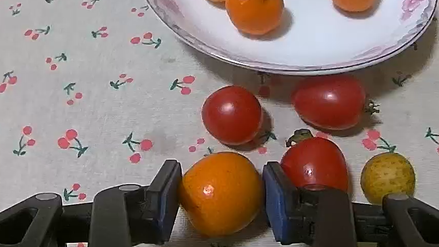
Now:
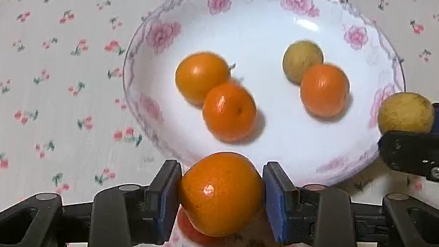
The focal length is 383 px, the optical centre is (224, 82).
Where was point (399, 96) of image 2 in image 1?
moved
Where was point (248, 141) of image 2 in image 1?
[275, 36]
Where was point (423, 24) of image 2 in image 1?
out of view
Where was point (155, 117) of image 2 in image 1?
[175, 13]
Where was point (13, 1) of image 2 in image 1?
out of view
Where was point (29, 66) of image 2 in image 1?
out of view
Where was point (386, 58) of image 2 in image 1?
out of view
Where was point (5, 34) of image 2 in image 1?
out of view
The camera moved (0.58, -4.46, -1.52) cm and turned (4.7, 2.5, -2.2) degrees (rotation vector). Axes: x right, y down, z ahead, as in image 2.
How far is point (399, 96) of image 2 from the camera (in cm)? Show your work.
Match in image 1: it moved, so can't triangulate
Depth by eye ≈ 16.6 cm
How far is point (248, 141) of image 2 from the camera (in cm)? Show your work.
Match in image 1: (275, 36)
Lens distortion: small
With the camera's turn undone = (275, 36) rotated by (-4.7, -2.5, 2.2) degrees = (259, 69)
Shift in y = 69 − 141 = -72 px
Pixels from centre = 69 − 82 = -13 px
Depth = (focal length × move down − pixels from centre × move ahead) / shift = (383 × (-4.46) − (-13) × (-1.52)) / (-72) = (-1708.18 − 19.76) / (-72) = -1727.94 / (-72) = 24.0 cm
